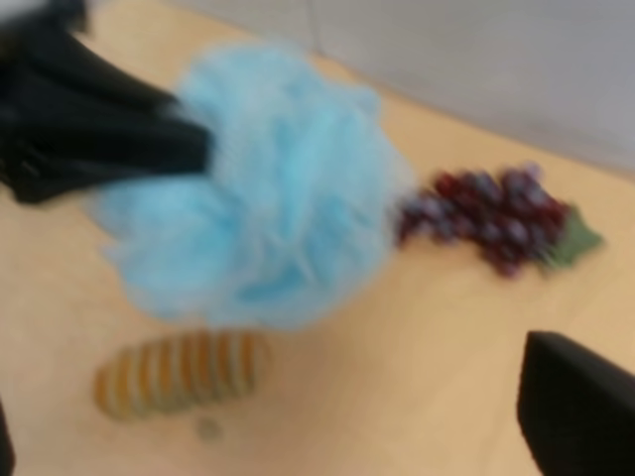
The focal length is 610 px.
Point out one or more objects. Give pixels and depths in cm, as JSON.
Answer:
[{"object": "pouf", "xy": [267, 218], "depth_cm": 20.6}]

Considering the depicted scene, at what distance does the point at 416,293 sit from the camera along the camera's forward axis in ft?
1.762

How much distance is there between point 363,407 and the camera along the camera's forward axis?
1.613 feet

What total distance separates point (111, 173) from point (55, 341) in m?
0.399

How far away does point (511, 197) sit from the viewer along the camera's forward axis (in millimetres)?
503

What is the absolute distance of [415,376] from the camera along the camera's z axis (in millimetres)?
497

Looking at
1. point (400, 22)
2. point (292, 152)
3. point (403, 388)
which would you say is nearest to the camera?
point (292, 152)

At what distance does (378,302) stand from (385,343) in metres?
0.039

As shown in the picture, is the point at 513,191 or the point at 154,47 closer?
the point at 513,191

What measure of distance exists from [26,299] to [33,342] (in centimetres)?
5.1

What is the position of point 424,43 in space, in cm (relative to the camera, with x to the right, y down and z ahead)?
(10.2, -21.1, 62.2)

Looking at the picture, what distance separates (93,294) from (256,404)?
0.679ft

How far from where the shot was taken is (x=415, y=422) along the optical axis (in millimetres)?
478

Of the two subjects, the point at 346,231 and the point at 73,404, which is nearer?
the point at 346,231

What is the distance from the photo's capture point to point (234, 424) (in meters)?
0.502

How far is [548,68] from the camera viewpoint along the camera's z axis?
0.568m

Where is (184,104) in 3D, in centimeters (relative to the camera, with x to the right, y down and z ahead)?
(-5.3, -5.6, 23.4)

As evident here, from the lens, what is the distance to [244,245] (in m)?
0.210
